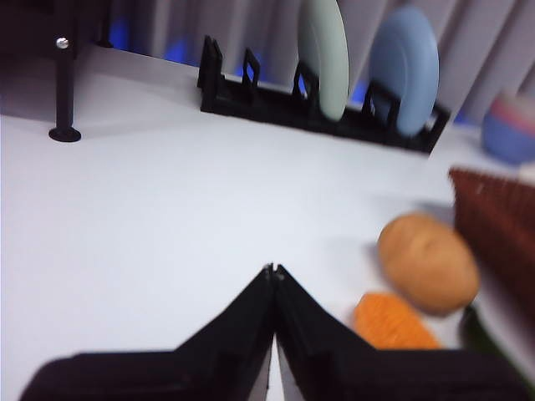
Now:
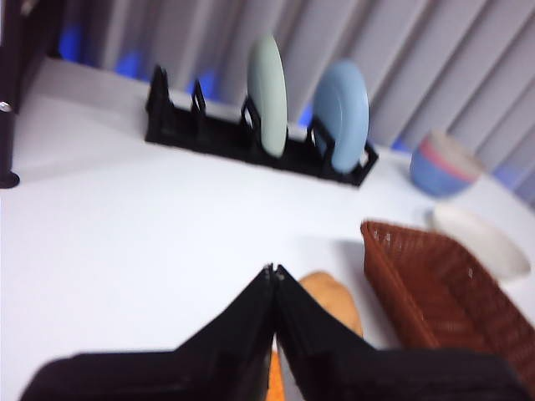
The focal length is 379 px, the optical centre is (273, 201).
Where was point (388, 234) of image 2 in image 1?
[480, 184]
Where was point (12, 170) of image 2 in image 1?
[73, 126]
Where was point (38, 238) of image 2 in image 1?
[101, 186]
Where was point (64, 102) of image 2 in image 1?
[118, 79]
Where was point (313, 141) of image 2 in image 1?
[373, 109]
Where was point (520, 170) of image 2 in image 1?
out of view
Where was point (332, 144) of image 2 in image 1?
[397, 104]
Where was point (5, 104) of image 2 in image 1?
[63, 39]
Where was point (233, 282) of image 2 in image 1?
[310, 234]
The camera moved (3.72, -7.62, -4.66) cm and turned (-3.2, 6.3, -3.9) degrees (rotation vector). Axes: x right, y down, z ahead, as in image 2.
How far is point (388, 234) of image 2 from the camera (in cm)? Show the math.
Match in image 1: (480, 184)
Lens distortion: small
With the camera's turn undone = (480, 184) rotated by (3.2, -6.3, 3.9) degrees = (431, 176)
Shift in y = 176 - 234 = -58 px
Pixels from centre = 176 - 201 = -25 px
Depth = (focal length * move down - pixels from centre * move ahead) / shift = (379 * (-7.62) - (-25) * (-4.66)) / (-58) = (-2887.98 - 116.5) / (-58) = -3004.48 / (-58) = 51.8 cm
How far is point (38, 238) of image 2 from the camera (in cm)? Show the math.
Match in image 1: (101, 186)
Lens distortion: small
With the camera's turn undone = (101, 186) rotated by (3.2, -6.3, 3.9) degrees = (49, 149)
Shift in y = 149 - 238 = -89 px
Pixels from centre = 149 - 201 = -52 px
Depth = (focal length * move down - pixels from centre * move ahead) / shift = (379 * (-7.62) - (-52) * (-4.66)) / (-89) = (-2887.98 - 242.32) / (-89) = -3130.3 / (-89) = 35.2 cm
